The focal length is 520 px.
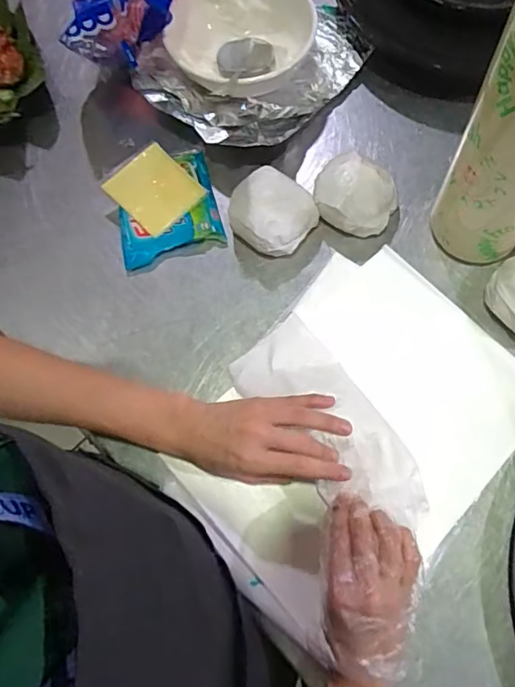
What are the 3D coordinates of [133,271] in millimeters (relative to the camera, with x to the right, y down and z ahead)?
(-129, -82, 574)

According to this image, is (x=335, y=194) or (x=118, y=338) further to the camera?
(x=118, y=338)

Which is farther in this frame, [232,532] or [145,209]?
[145,209]

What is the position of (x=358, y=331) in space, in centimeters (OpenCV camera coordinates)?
(10.6, -1.4, 52.2)

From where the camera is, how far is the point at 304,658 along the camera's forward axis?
465mm

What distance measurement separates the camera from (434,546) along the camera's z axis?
0.46 metres

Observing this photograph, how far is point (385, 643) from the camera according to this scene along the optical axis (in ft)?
1.29

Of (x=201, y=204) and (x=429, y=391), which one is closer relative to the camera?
(x=429, y=391)

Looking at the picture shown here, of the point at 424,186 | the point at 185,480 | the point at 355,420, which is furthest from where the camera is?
the point at 424,186

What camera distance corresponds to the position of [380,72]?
2.004 ft

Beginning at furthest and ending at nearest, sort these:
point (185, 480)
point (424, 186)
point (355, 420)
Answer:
1. point (424, 186)
2. point (185, 480)
3. point (355, 420)

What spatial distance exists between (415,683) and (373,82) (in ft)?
2.06

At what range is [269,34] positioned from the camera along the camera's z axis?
0.61 meters

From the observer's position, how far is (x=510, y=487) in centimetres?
47.0

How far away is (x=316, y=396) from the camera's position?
0.46m

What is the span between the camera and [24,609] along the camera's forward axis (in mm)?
202

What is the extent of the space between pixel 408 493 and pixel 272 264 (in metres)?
0.26

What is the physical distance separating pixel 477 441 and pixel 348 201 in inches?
10.43

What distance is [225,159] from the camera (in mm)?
589

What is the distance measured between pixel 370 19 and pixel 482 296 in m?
0.40

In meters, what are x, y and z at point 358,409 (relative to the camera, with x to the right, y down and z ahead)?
(0.092, 0.056, 0.460)

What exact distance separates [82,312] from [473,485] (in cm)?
42.7

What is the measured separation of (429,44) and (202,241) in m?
0.39
